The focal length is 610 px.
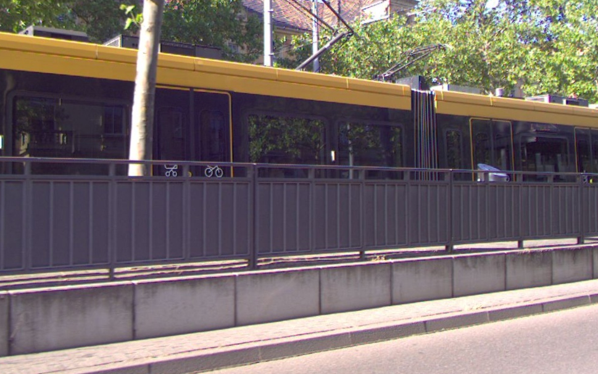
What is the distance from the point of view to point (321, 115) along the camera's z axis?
37.2ft

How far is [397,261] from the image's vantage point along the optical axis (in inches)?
267

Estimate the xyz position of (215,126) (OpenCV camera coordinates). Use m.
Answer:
(-1.38, -0.96, 9.92)

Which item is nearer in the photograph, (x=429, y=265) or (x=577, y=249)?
(x=429, y=265)

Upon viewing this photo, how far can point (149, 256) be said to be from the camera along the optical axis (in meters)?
5.02

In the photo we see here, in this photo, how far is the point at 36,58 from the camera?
7932mm

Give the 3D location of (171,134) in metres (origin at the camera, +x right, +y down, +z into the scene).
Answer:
(-2.00, -0.79, 9.30)

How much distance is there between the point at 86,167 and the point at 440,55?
4387cm

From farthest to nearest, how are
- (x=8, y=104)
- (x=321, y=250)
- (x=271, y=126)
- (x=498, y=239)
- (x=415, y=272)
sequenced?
(x=271, y=126), (x=8, y=104), (x=498, y=239), (x=415, y=272), (x=321, y=250)

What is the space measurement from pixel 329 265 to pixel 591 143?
13.6m

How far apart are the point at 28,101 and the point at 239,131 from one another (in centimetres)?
463

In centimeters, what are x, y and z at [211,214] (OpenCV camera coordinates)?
(-80, 24, 542)

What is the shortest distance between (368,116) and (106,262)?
26.6 ft

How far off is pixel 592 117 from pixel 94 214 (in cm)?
1582

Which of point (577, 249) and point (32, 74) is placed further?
point (577, 249)

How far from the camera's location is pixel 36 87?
7.97 meters

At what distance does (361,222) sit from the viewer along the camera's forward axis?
666cm

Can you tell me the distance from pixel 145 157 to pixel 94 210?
1197mm

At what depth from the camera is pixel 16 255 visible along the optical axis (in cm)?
431

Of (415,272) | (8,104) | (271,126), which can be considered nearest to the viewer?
(415,272)

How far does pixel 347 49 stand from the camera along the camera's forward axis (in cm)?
3785

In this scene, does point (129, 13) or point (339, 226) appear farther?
point (339, 226)

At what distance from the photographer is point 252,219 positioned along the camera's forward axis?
18.8ft
